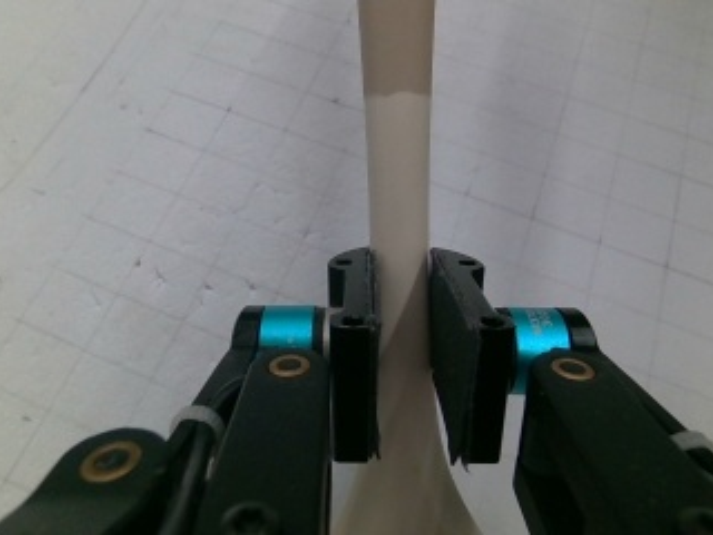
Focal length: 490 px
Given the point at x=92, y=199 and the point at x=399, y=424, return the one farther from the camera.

My answer is the point at x=92, y=199.

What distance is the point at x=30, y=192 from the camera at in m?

It's 0.166m away.

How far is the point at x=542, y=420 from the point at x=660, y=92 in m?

It's about 0.183m.

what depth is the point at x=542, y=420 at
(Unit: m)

Estimated at 0.065m.

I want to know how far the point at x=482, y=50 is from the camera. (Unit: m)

About 0.196m from the camera.

